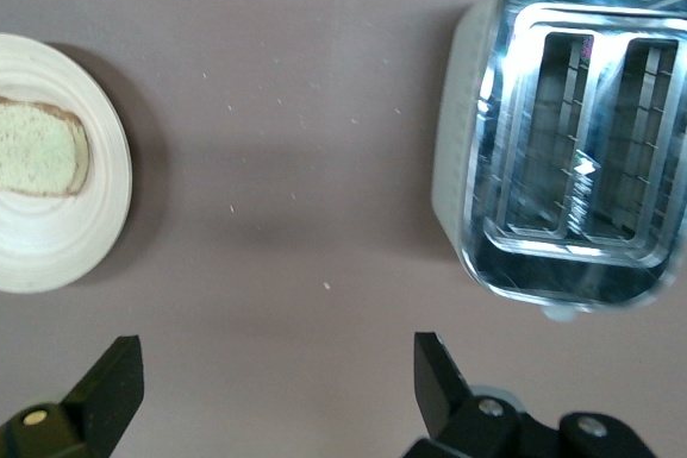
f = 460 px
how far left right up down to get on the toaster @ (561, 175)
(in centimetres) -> right by 19.2, then up by 4.0
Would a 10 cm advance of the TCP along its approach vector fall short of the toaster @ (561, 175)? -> Yes
